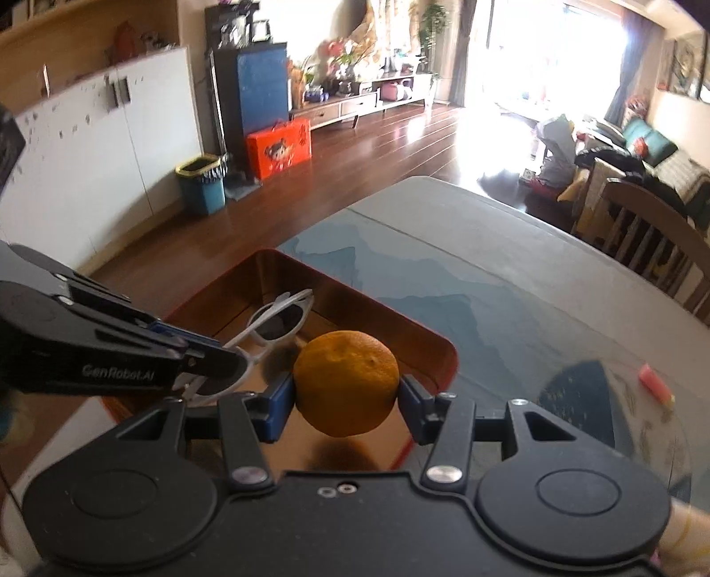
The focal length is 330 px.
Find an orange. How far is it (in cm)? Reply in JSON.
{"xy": [346, 375], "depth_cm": 12.4}
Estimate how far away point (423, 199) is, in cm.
45.3
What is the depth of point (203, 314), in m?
0.250
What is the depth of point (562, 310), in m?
0.316
